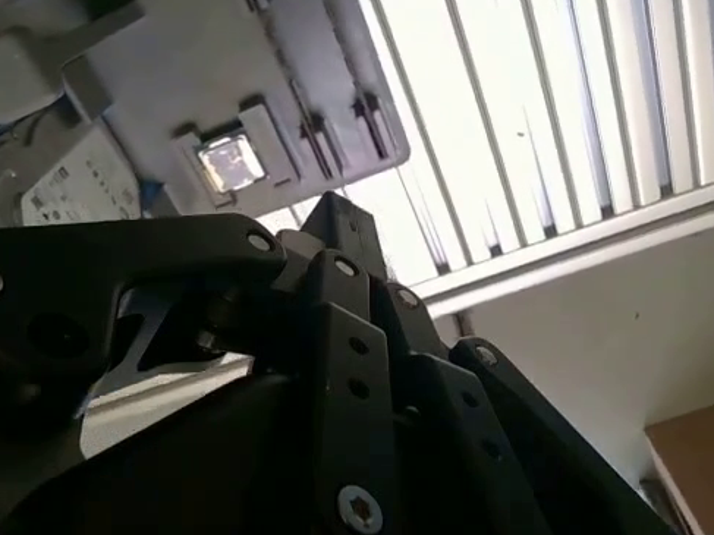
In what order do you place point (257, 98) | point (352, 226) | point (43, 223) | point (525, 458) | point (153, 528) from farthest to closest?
point (257, 98)
point (43, 223)
point (352, 226)
point (525, 458)
point (153, 528)

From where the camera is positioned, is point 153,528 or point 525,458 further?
point 525,458

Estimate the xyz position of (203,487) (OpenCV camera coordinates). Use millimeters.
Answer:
(-17, 25, 65)

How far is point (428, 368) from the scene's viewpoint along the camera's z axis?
0.321 ft

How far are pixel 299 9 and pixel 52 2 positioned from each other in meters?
0.14

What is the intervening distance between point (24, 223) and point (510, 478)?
0.26 m

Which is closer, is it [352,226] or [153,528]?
[153,528]

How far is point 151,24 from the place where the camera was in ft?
1.05

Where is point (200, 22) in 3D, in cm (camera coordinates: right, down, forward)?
(-9.0, -14.0, 32.1)

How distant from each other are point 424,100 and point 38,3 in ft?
0.77

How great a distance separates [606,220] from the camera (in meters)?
0.41

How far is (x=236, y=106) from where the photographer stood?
349 millimetres

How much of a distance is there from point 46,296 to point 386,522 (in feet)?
0.16

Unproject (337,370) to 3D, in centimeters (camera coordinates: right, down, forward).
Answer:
(-0.3, 1.5, 8.3)

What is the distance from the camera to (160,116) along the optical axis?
13.80 inches

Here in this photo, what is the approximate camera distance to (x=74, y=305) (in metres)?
0.07

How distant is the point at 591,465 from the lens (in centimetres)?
9.4

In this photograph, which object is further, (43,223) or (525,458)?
(43,223)

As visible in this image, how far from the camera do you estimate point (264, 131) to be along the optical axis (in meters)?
0.35

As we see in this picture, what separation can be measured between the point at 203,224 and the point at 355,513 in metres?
0.06

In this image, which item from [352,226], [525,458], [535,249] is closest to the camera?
[525,458]

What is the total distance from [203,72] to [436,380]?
0.971 feet

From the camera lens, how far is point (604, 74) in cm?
35.7
